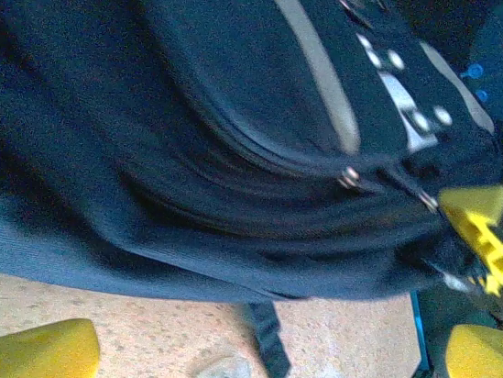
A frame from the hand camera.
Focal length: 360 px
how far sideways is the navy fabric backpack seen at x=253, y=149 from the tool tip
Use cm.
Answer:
Lining my fingers up with the navy fabric backpack seen at x=253, y=149 takes a sideways move of 0.7 cm left.
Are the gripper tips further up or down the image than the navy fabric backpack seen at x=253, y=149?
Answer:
In the image, the gripper tips appear further down.
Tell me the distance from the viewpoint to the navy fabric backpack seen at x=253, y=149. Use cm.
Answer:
The estimated depth of the navy fabric backpack seen at x=253, y=149 from the camera is 12.1 cm.
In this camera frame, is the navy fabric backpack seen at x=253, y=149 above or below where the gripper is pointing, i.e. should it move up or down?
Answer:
Aiming the end effector at the navy fabric backpack seen at x=253, y=149 requires, in the camera image, a move up.
